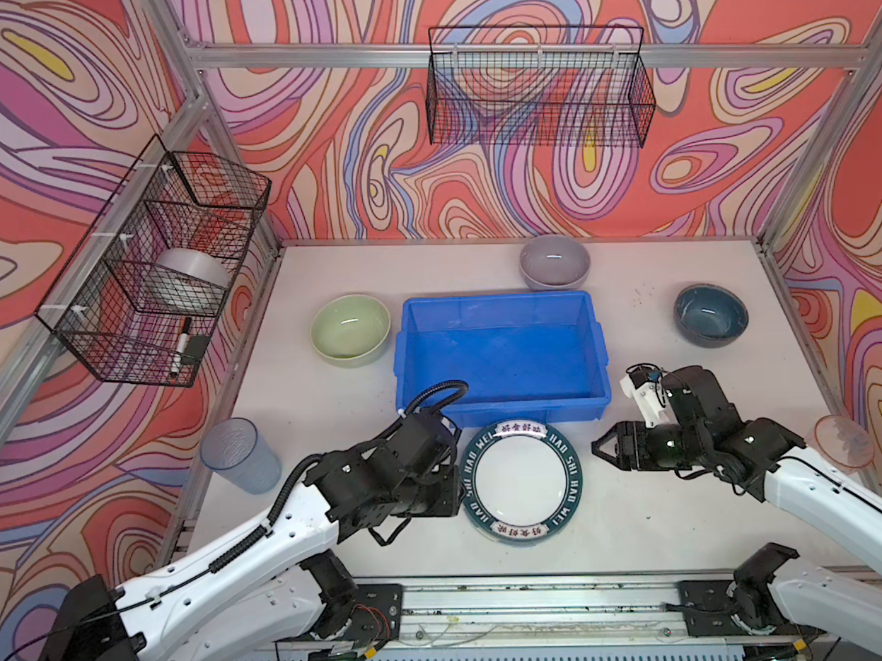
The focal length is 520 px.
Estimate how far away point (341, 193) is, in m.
1.179
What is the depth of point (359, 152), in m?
1.101
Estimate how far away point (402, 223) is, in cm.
124.2
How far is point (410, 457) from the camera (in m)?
0.592
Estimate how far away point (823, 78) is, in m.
0.986
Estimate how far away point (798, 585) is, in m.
0.612
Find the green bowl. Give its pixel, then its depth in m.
(347, 330), 1.053 m
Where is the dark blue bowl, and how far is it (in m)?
(709, 316), 1.090 m
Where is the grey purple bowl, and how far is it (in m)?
(554, 261), 1.157 m
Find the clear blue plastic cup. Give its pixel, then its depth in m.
(254, 462), 0.756 m
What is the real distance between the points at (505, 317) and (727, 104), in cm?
61.7
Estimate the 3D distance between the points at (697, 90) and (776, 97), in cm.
15.9
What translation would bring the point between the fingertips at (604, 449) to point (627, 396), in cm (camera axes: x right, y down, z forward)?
2.7, -9.0, -3.2
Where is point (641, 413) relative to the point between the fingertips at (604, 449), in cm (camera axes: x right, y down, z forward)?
3.8, -7.3, -7.0
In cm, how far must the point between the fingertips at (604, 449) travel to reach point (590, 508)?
11.6
